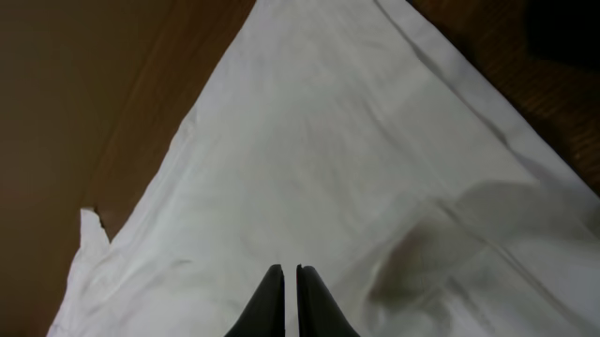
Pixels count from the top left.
Which is closer to where the photo was taken from, the spot at pixel (x=229, y=51) or the spot at pixel (x=551, y=96)? spot at pixel (x=551, y=96)
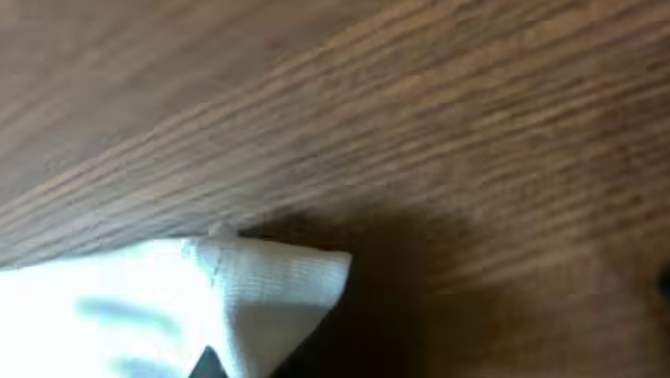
Which is closer to where the photo was taken from, the spot at pixel (x=570, y=81) or the spot at pixel (x=209, y=113)? spot at pixel (x=570, y=81)
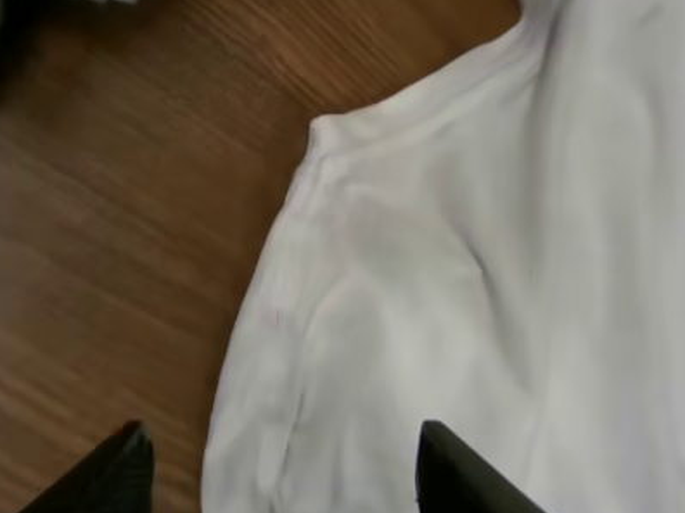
Which is closer to where the photo was taken from, the spot at pixel (x=471, y=215) or the spot at pixel (x=663, y=268)? spot at pixel (x=471, y=215)
